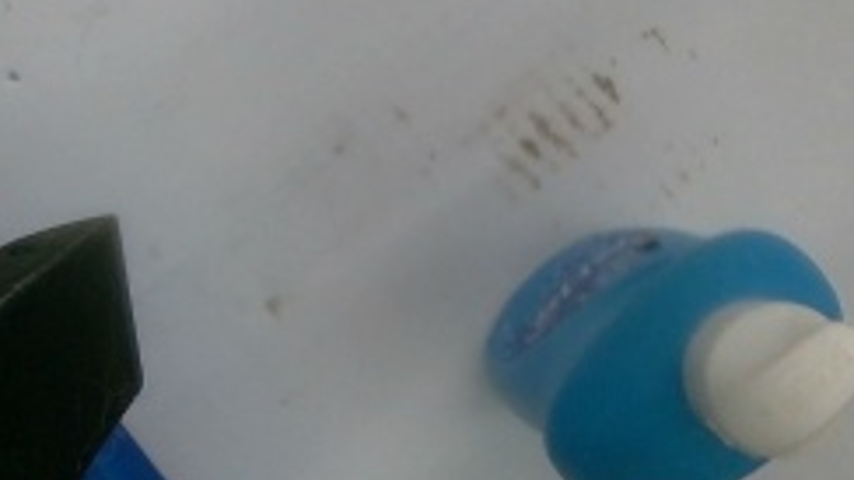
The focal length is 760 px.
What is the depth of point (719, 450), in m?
0.17
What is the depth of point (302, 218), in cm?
34.0
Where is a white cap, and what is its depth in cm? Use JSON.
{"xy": [778, 366], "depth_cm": 15.2}
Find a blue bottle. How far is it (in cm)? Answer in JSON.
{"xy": [680, 362], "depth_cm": 17.2}
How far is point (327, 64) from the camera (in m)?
0.34
